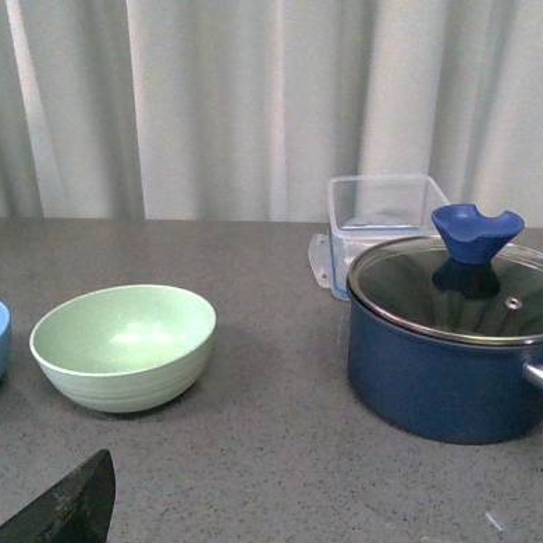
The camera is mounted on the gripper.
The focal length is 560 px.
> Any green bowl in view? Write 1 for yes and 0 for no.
1
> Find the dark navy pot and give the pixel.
(471, 341)
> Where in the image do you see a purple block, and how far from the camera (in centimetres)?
no purple block visible
